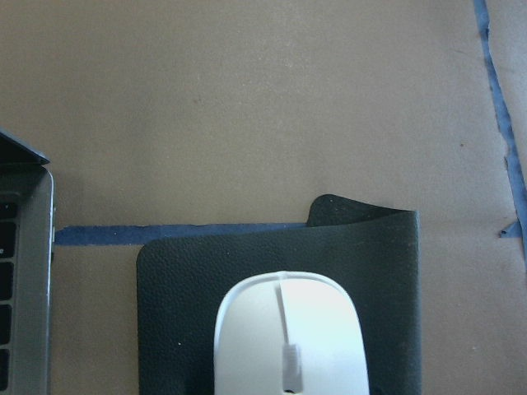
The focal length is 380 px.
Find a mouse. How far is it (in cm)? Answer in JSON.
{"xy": [314, 328], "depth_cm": 16.1}
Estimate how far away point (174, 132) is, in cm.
20.8
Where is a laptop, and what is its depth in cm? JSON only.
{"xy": [26, 183], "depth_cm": 17.9}
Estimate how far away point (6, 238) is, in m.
0.17
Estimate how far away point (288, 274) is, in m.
0.19
